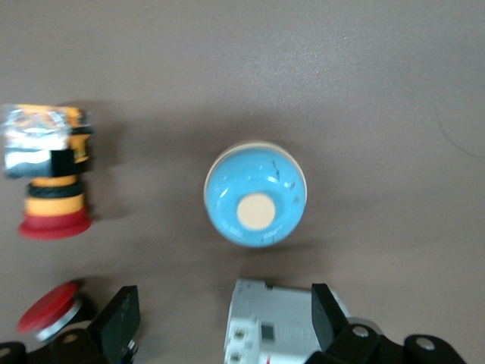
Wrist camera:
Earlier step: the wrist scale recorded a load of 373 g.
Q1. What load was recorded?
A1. 373 g

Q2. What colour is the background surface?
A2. The background surface is grey.

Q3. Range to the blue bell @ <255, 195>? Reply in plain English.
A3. Along the camera's viewing axis, the blue bell @ <255, 195> is 0.157 meters out.

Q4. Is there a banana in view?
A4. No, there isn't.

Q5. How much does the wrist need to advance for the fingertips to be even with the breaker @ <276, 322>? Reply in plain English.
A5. The remaining forward travel before the fingers are even with the breaker @ <276, 322> is 0.006 meters.

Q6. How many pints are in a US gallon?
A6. 8 pints

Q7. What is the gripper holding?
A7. Nothing, it seems.

